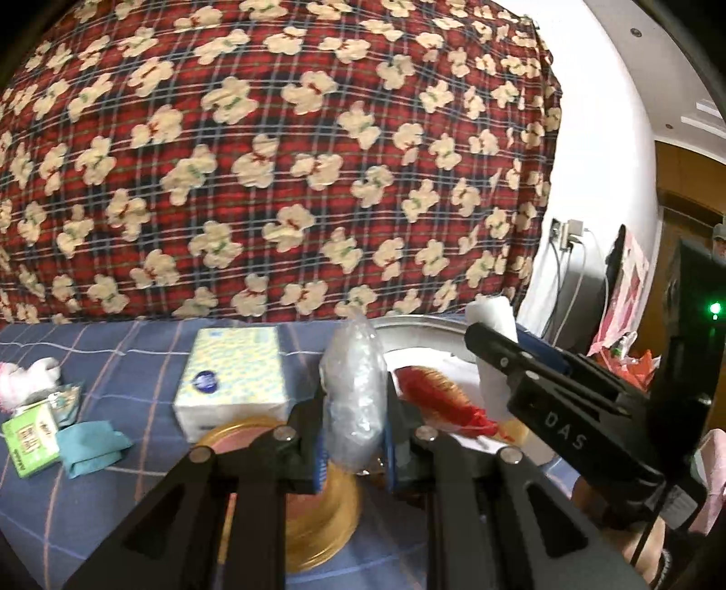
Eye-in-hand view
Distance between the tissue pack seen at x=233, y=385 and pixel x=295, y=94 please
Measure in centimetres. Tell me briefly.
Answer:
Straight line: 36.5 cm.
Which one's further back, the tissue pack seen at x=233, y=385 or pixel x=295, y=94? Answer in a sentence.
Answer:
That would be pixel x=295, y=94.
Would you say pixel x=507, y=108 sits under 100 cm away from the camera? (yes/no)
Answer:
yes
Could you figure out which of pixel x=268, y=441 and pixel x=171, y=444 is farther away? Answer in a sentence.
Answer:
Pixel x=171, y=444 is more distant.
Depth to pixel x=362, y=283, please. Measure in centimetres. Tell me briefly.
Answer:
About 48.5 cm from the camera.
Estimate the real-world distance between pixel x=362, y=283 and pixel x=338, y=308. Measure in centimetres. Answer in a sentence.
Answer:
It comes to 6.1 cm.
